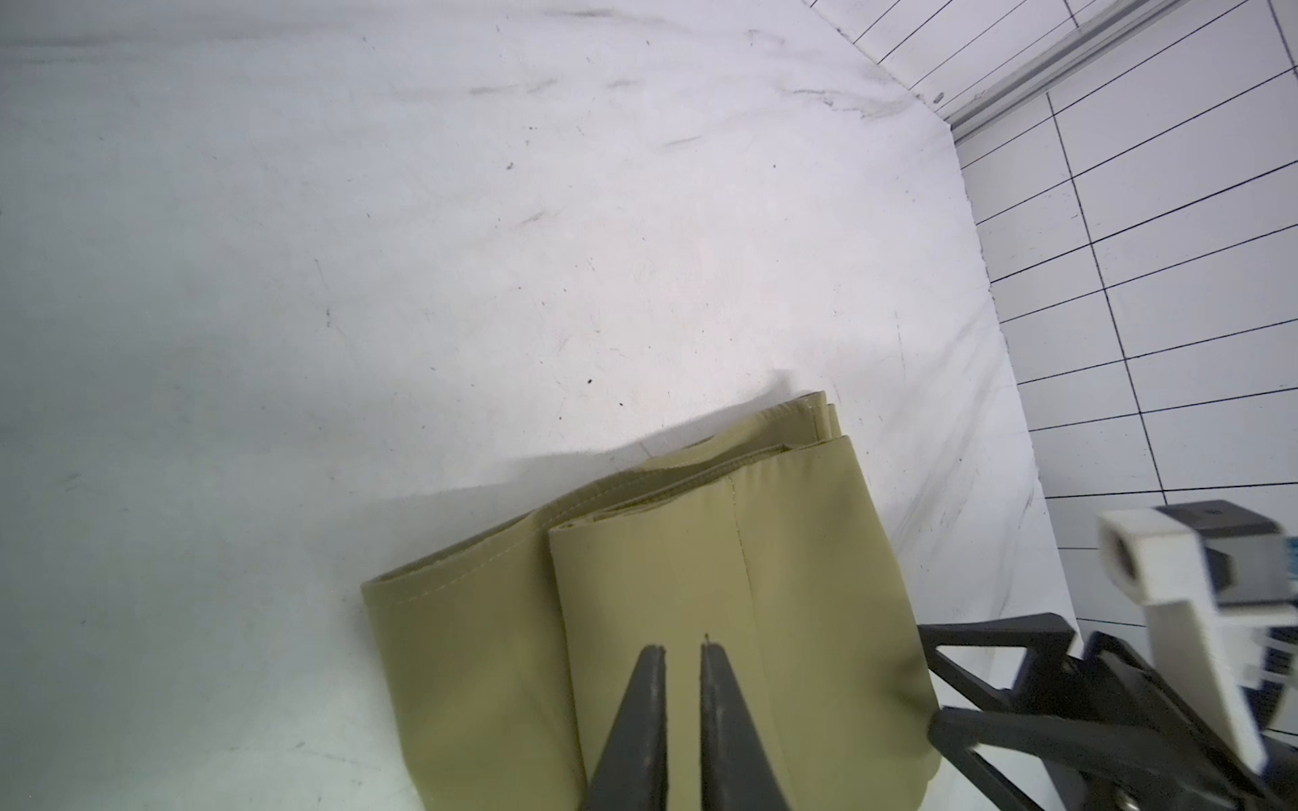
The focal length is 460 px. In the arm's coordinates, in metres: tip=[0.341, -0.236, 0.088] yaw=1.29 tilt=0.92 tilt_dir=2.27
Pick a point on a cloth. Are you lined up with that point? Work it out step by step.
Cloth: at (701, 562)
Where the gripper would land if lowered vertically: (544, 623)
Error right in the image ≈ 0.063 m
Error up in the image ≈ 0.016 m
Image right, in the arm's axes = (cos(yaw), sin(yaw)) = (cos(1.29), sin(1.29)) = (0.277, 0.961)
Image up, in the arm's axes = (-sin(yaw), cos(yaw)) = (-0.961, 0.277)
Move = error right × image right + error up × image up = 0.063 × (0.277, 0.961) + 0.016 × (-0.961, 0.277) = (0.002, 0.065) m
New position = tip + move = (0.341, -0.236) + (0.002, 0.065) = (0.343, -0.171) m
Distance to move = √(0.002² + 0.065²) = 0.065 m
Lined up (within 0.02 m)? 0.065 ≥ 0.02, so no
